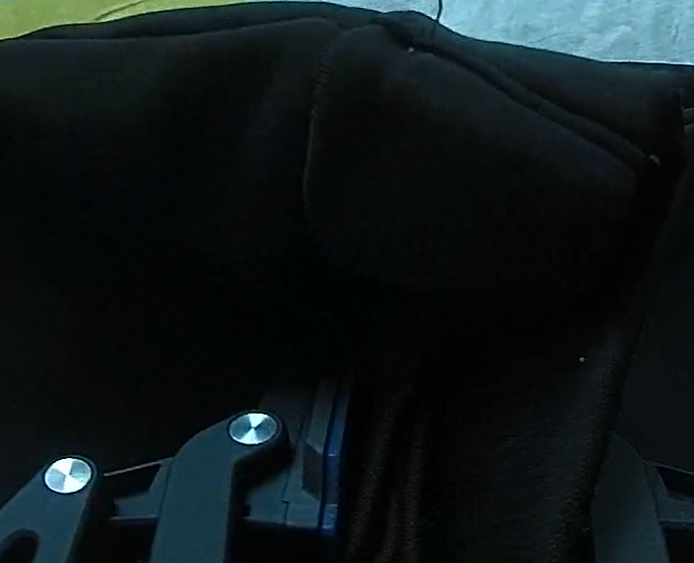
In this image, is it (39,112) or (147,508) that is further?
(39,112)

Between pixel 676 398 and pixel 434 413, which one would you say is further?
pixel 676 398

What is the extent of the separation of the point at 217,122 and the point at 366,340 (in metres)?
0.043

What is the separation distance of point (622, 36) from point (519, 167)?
0.483ft

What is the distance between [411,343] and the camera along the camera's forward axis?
0.332 ft

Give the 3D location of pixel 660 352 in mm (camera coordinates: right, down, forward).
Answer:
(75, 20, 135)

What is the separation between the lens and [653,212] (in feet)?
0.251

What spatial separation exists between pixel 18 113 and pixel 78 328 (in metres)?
0.044

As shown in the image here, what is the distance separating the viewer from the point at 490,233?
0.084m

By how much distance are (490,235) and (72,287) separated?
0.263ft

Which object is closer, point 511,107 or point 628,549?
point 628,549

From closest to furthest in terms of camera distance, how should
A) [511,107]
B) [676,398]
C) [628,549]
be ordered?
1. [628,549]
2. [511,107]
3. [676,398]

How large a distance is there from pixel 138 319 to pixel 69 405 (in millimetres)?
29

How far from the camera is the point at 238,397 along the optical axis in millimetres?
118

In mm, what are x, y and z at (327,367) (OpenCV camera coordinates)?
(-4, 15, 106)

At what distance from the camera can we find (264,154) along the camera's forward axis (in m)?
0.091

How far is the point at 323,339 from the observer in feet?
0.347

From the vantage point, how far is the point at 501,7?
187 millimetres

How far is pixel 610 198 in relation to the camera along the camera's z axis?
0.075 m

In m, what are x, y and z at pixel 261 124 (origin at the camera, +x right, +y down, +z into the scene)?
(-0.013, -0.023, 0.090)

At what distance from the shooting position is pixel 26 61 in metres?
0.099

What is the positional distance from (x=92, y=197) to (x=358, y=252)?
0.048m

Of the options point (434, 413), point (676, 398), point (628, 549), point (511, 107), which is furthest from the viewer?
point (676, 398)
